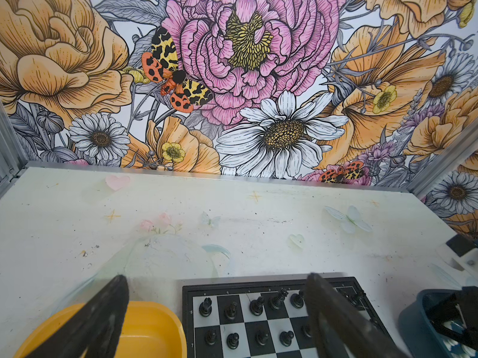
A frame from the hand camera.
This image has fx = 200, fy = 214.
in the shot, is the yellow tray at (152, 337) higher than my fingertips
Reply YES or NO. NO.
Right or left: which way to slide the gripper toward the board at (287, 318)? The answer is right.
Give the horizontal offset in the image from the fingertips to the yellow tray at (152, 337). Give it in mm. It comes to 83 mm to the left.
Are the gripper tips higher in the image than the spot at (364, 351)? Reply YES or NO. YES.
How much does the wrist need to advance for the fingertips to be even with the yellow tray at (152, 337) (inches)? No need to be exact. Around 3 in to go.
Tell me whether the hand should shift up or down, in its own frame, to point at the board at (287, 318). Move down.
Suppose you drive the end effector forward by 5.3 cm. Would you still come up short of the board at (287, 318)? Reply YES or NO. YES.
